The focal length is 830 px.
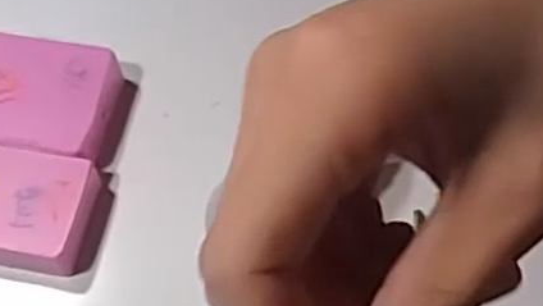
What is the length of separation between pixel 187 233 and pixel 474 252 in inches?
7.81

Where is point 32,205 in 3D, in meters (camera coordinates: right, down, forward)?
(-0.095, 0.021, 0.326)

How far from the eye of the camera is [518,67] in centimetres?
14.8

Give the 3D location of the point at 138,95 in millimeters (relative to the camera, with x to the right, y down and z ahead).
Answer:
(-60, -26, 371)

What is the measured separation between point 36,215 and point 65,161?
0.025 m

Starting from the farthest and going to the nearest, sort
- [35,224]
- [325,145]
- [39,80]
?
[39,80]
[35,224]
[325,145]

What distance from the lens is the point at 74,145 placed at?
33.8 cm

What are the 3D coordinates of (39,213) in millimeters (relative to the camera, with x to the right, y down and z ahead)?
(-92, 24, 324)

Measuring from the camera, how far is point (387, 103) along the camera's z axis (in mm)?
138

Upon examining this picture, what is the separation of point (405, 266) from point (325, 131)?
0.034 m

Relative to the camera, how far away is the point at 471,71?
0.144 meters

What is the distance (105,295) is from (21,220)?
44 mm

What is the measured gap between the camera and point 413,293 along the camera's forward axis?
15.3 cm

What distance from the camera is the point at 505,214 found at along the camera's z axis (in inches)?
5.90

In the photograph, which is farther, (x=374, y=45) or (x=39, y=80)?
(x=39, y=80)

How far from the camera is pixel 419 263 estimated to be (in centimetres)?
15.4

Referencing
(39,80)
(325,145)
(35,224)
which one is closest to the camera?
(325,145)

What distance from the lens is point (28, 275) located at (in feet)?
1.073

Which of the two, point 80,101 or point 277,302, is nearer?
point 277,302

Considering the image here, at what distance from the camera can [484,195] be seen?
151mm

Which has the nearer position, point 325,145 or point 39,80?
point 325,145

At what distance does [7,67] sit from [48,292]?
102 millimetres
